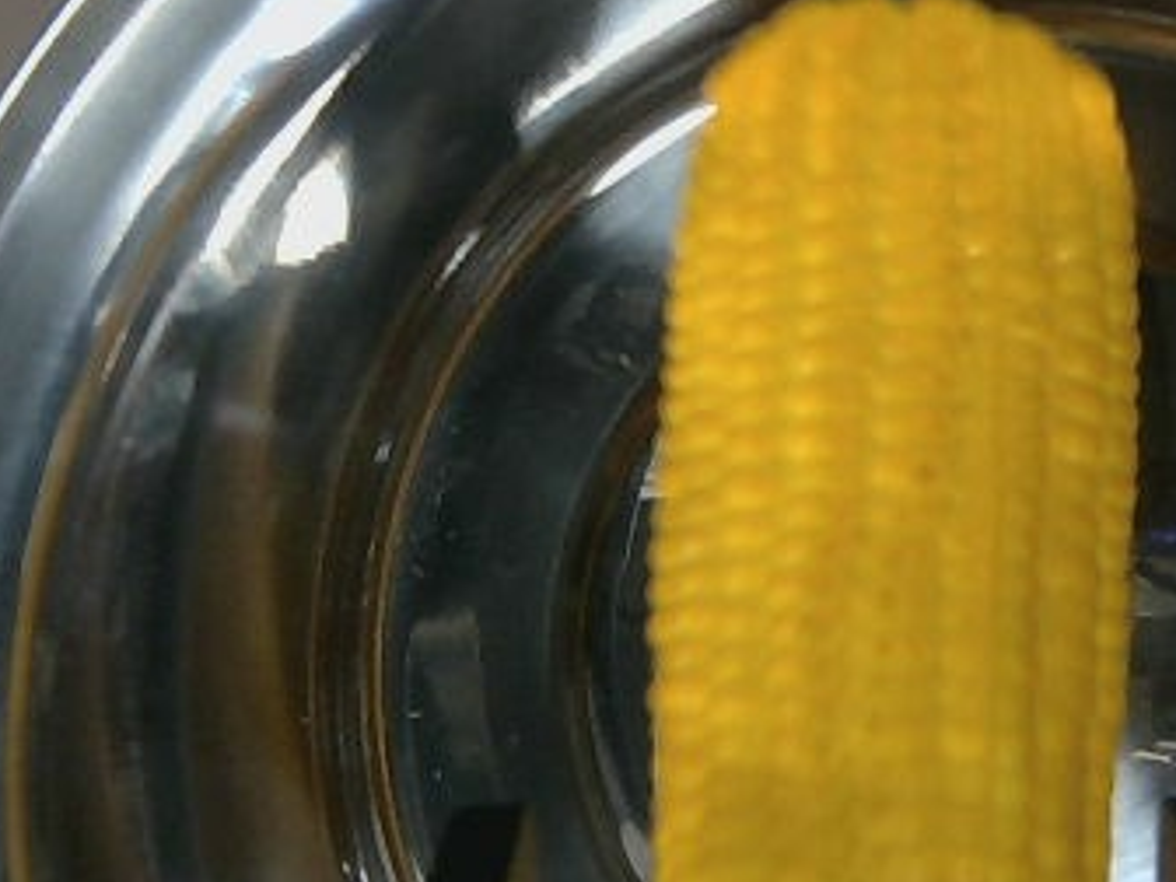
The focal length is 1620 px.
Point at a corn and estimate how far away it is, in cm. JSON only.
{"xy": [901, 348], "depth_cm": 18.5}
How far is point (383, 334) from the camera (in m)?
0.223
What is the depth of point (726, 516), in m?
0.185
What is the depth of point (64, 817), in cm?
19.0
